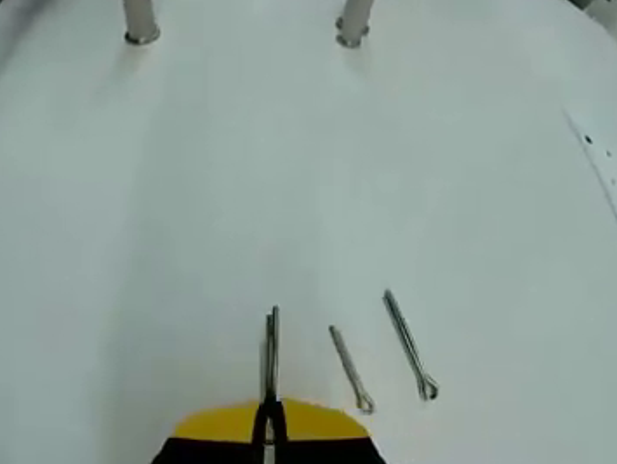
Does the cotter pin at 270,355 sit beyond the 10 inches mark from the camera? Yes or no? No
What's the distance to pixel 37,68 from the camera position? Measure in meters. 0.190 meters from the camera.
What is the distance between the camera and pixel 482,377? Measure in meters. Estimated at 0.151 meters.
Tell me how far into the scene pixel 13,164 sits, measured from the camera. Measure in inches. Estimated at 6.0 inches.
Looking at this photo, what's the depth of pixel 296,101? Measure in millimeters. Roughly 205 millimeters from the viewpoint.
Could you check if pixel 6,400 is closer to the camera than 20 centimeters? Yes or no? Yes
